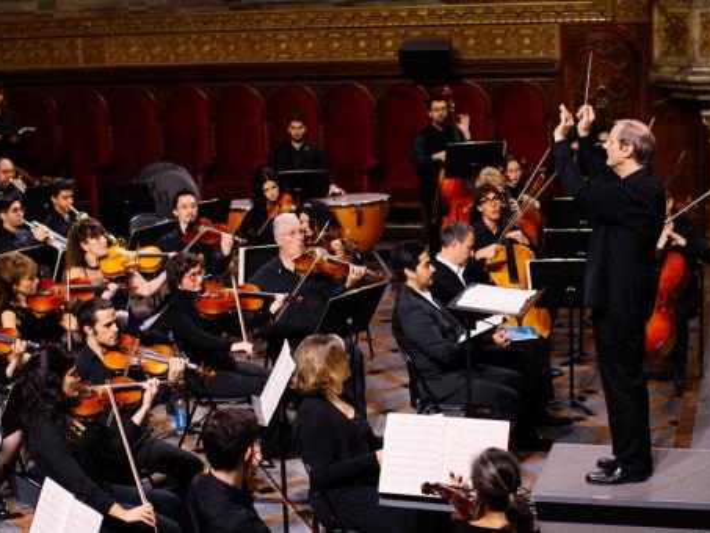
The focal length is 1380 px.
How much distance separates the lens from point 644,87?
12077 mm

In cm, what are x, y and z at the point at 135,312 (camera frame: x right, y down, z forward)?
(-158, 33, 995)

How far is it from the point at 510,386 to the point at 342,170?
586cm

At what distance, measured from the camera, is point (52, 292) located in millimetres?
8511

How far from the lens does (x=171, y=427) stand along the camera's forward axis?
8.35 m

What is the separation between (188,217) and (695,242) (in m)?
3.46

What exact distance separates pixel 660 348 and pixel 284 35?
20.0 ft

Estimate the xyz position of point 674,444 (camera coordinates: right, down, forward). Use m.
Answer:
(1.75, 0.97, 7.50)

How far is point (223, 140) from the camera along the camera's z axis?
44.9 feet

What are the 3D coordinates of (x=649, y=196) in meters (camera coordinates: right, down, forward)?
(1.20, -0.28, 5.59)

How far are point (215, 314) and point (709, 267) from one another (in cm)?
464

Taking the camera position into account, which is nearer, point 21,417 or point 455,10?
point 21,417

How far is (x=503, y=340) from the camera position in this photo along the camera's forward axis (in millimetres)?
7321

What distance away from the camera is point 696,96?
37.2 ft

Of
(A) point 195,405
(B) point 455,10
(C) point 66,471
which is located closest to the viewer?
(C) point 66,471

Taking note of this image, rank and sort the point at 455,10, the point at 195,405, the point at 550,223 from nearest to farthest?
the point at 195,405, the point at 550,223, the point at 455,10

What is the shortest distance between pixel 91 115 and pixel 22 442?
8345 millimetres

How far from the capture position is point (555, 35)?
12.3 m

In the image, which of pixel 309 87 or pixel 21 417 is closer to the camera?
pixel 21 417

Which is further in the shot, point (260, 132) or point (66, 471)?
point (260, 132)

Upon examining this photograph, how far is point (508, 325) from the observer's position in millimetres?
8124

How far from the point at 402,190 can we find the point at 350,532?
6.81 metres

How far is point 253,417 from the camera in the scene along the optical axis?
5356 millimetres
